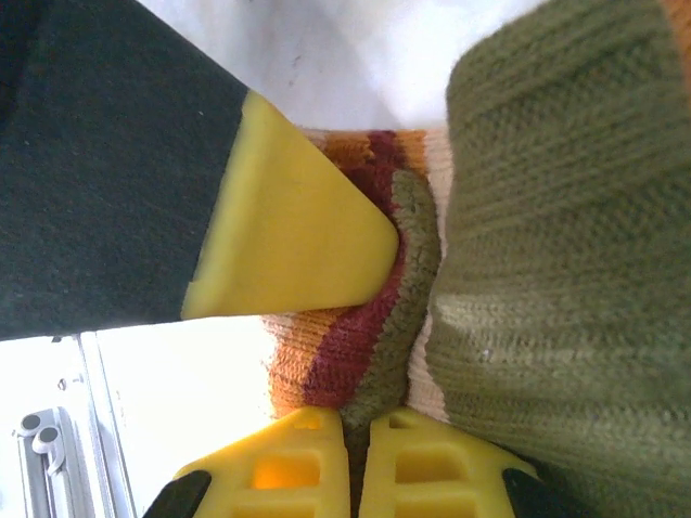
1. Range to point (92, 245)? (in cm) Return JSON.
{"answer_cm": 5.6}
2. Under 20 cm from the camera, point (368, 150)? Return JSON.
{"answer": true}
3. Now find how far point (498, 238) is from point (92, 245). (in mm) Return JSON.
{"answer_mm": 59}
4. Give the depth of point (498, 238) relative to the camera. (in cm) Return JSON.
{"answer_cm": 6.9}
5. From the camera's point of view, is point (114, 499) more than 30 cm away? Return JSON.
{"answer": false}
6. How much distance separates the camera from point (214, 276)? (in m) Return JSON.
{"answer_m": 0.061}
